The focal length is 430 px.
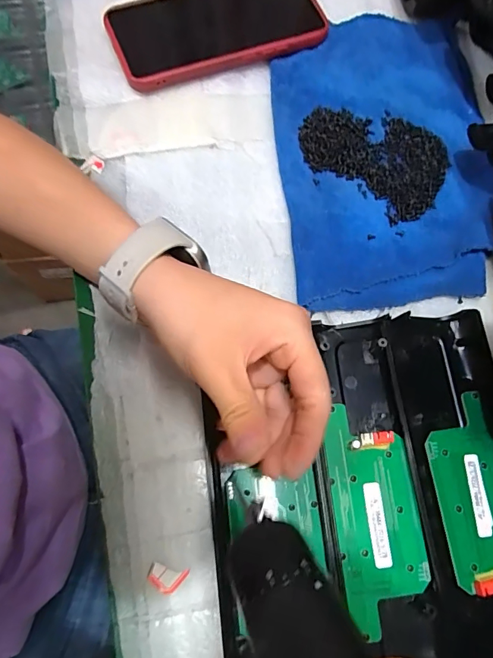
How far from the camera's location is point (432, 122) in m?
0.349

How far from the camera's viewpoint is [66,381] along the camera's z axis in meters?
0.465

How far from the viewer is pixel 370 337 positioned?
0.291m

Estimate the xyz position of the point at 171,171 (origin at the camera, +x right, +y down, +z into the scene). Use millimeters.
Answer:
(-54, -113, 335)

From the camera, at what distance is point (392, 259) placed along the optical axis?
31.4cm

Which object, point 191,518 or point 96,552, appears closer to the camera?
point 191,518

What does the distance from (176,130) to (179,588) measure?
1.046 feet

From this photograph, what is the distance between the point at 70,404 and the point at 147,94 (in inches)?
11.65

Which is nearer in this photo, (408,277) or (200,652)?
(200,652)

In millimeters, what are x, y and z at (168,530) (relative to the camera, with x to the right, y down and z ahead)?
(-48, 124, 254)

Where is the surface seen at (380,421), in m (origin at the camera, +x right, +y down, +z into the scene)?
(0.090, 0.063, 0.279)

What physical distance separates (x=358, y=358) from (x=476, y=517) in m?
0.122

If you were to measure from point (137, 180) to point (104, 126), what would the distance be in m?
0.054

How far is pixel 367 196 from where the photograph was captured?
33.3 centimetres

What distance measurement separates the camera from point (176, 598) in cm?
24.3

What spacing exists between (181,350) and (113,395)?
100mm

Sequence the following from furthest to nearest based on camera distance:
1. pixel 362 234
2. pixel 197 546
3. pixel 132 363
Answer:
pixel 362 234 > pixel 132 363 > pixel 197 546

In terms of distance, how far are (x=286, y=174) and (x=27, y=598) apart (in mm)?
394

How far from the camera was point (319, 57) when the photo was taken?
1.224ft

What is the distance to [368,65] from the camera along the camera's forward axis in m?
0.364

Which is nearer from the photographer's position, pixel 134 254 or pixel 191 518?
pixel 134 254

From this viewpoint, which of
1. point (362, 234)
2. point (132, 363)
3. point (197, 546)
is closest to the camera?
point (197, 546)

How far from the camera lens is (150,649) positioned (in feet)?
0.770
